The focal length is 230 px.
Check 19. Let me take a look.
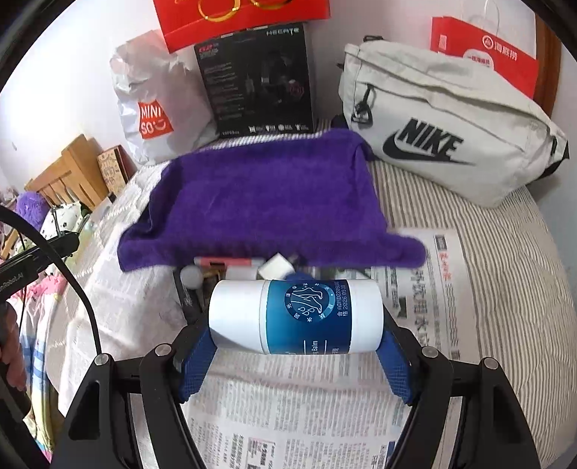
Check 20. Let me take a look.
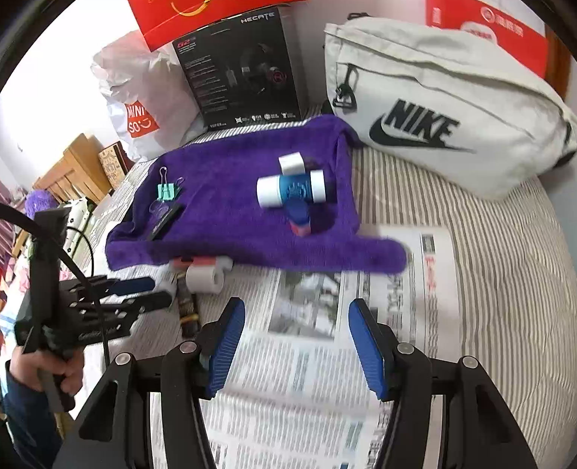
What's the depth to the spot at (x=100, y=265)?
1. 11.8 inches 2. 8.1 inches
1. 11.8 inches
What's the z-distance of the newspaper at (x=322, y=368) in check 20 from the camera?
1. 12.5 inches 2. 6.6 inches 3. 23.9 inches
2. 6.6 inches
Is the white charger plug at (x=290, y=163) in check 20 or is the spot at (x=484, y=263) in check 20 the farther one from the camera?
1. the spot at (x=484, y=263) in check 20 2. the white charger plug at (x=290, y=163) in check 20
2. the white charger plug at (x=290, y=163) in check 20
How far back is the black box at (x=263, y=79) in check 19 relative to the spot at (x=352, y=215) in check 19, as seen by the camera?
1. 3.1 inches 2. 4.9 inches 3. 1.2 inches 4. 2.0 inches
1. 3.1 inches
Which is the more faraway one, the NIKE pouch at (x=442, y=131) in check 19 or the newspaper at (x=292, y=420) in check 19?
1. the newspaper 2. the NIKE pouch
2. the NIKE pouch
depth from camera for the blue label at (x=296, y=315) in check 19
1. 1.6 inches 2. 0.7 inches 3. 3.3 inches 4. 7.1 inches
3. 3.3 inches
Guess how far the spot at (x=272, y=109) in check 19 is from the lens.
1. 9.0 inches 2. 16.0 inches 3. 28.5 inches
2. 16.0 inches
